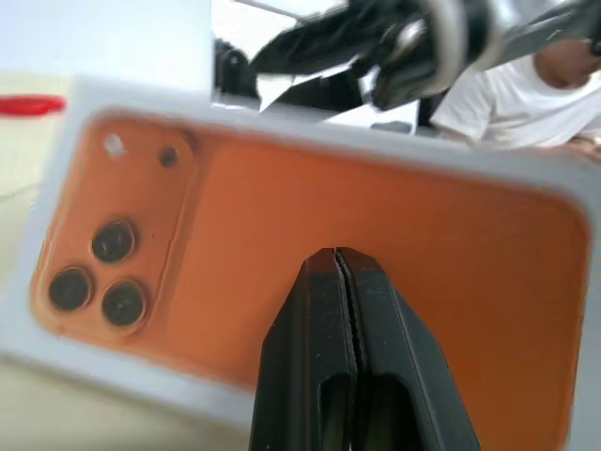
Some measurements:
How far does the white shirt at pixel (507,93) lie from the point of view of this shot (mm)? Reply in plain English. The white shirt at pixel (507,93) has a depth from the camera of 937 mm.
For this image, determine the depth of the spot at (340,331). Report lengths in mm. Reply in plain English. From where the picture was taken, the spot at (340,331) is about 62 mm away.
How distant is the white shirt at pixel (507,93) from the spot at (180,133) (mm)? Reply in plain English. The direct distance between the spot at (180,133) and the white shirt at pixel (507,93) works out to 1044 mm.
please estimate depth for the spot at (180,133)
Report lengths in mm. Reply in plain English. Seen from the camera, the spot at (180,133) lies at a depth of 119 mm.
